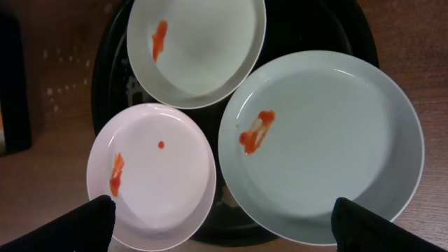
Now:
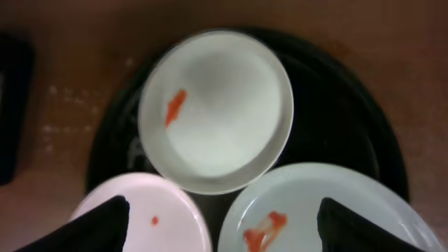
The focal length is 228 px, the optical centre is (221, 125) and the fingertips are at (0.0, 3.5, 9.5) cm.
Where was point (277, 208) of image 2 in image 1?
[265, 107]
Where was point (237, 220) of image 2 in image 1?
[232, 126]
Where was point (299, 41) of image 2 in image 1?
out of view
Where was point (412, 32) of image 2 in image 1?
out of view
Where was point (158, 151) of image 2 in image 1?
[151, 82]
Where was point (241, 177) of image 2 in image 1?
[228, 87]
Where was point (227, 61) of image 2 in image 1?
out of view
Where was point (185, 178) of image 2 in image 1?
[179, 100]
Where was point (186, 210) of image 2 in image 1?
[185, 129]
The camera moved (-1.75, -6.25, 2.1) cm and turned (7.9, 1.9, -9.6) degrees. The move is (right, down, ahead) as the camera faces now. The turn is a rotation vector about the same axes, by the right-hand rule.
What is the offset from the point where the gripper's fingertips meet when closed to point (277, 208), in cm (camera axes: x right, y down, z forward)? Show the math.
Same point in image 1: (265, 107)
Lens distortion: small
With the camera's turn undone = (265, 107) rotated by (-7.9, -1.9, 9.6) degrees = (257, 145)
Shift in y = 145 - 208 = -63 px
Pixels from centre = 145 - 125 = 20 px
Depth = (focal length * move down - pixels from centre * move ahead) / shift = (228 * (-6.25) - 20 * 2.1) / (-63) = (-1425 - 42) / (-63) = -1467 / (-63) = 23.3 cm
Right of the camera = (x - centre x) * depth / focal length = (277 - 221) * 23.3 / 228 = 5.7 cm
Down from the camera = (y - centre y) * depth / focal length = (208 - 125) * 23.3 / 228 = 8.5 cm
From the fingertips = (right, down, depth) - fingertips = (5.7, 8.5, 23.3) - (0.0, 3.5, 9.5) = (5.7, 5.0, 13.8) cm
Between the fingers? no
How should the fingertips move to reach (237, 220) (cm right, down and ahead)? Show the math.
Same point in image 1: (232, 126)
Lens distortion: small
With the camera's turn undone = (232, 126) rotated by (-7.9, -1.9, 9.6) degrees = (222, 159)
Shift in y = 159 - 220 = -61 px
Pixels from centre = 159 - 125 = 34 px
Depth = (focal length * move down - pixels from centre * move ahead) / shift = (228 * (-6.25) - 34 * 2.1) / (-61) = (-1425 - 71.4) / (-61) = -1496.4 / (-61) = 24.5 cm
Right of the camera = (x - centre x) * depth / focal length = (237 - 221) * 24.5 / 228 = 1.7 cm
Down from the camera = (y - centre y) * depth / focal length = (220 - 125) * 24.5 / 228 = 10.2 cm
From the fingertips = (right, down, depth) - fingertips = (1.7, 10.2, 24.5) - (0.0, 3.5, 9.5) = (1.7, 6.7, 15.0) cm
Between the fingers? no
